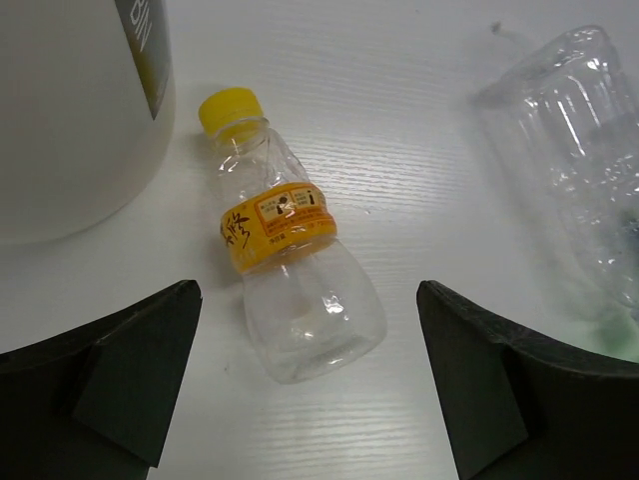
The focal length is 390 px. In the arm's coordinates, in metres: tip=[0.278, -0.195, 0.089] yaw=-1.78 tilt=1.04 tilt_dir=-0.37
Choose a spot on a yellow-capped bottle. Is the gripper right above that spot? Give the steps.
Yellow-capped bottle: pixel (316, 317)
Going straight down, the gripper lands at: (282, 290)
Gap right in the image ≈ 0.020 m
Gap up in the image ≈ -0.014 m
Image right, in the arm's axes = (cos(yaw), sin(yaw)) = (cos(-1.78), sin(-1.78)) = (-0.208, -0.978)
Image up, in the arm's axes = (-sin(yaw), cos(yaw)) = (0.978, -0.208)
Move = gap right * image right + gap up * image up = 0.020 * (-0.208, -0.978) + (-0.014) * (0.978, -0.208) = (-0.018, -0.017) m
Target = tip + move = (0.278, -0.195) + (-0.018, -0.017) = (0.260, -0.212) m
Distance to move = sqrt((-0.018)^2 + (-0.017)^2) = 0.025 m
Lined up (within 0.02 m)? 0.025 >= 0.02, so no
